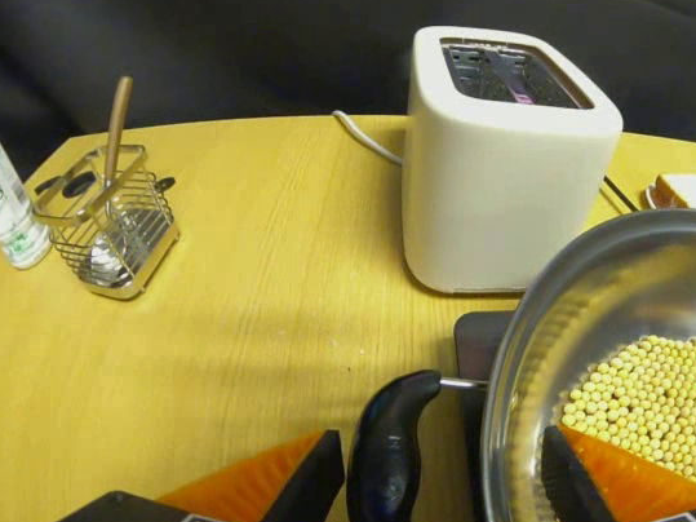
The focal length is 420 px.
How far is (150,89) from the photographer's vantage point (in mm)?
540

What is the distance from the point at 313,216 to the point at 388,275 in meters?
0.104

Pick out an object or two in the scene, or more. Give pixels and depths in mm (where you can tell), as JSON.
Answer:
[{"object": "dark induction cooktop", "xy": [475, 339]}, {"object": "steel pot", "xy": [688, 281], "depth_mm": 176}, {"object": "wire caddy", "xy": [112, 222]}, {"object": "white toaster", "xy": [508, 166], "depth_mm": 197}]

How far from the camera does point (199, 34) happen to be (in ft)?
1.565

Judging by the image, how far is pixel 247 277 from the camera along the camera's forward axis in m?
0.330

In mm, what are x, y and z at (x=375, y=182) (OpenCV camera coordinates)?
(25, -88, 404)

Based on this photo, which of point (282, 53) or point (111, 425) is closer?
point (111, 425)

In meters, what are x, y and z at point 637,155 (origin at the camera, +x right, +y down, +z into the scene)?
(0.345, -0.148, 0.396)

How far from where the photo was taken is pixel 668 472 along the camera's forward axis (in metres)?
0.081

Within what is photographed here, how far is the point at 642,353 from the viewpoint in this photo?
18.3 cm

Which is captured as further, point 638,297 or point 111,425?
point 111,425

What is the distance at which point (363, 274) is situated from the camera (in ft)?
1.055

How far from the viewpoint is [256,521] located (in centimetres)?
8.6

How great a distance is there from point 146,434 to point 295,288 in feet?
0.557

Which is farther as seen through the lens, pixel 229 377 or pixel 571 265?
pixel 229 377

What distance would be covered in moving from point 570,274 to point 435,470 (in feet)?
0.493

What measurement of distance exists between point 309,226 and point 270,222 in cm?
3.8

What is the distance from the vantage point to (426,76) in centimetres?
21.5
